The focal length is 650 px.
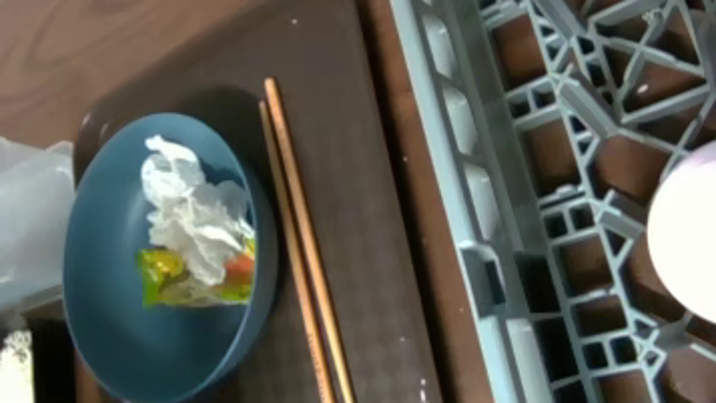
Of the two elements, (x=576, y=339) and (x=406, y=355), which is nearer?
(x=576, y=339)

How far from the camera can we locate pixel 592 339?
0.315m

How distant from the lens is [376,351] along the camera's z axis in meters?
0.390

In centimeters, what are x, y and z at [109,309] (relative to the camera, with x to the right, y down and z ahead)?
(-19.3, 8.4, 49.1)

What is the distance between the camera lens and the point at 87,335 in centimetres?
47.6

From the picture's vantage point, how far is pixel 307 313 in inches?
16.32

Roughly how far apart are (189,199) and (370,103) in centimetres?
13.7

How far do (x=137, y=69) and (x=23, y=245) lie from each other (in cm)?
17.3

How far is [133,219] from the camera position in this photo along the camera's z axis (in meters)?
0.501

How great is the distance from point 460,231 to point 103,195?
326mm

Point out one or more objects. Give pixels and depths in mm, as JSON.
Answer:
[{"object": "wrapper", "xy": [195, 269], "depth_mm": 422}]

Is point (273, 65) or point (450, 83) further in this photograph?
point (273, 65)

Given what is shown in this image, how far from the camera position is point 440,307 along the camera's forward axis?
0.375 metres

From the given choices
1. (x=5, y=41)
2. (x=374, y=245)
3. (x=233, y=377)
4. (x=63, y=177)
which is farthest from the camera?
(x=5, y=41)

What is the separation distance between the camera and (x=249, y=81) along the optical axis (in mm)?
474

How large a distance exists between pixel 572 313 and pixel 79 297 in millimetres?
360

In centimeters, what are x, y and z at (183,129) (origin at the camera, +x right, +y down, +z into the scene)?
(-12.2, -5.0, 45.3)

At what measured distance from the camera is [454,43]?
32.9 cm
